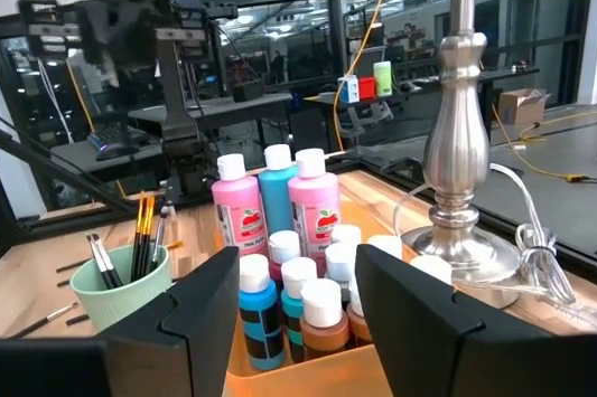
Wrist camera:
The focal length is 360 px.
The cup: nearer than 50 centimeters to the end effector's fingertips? Yes
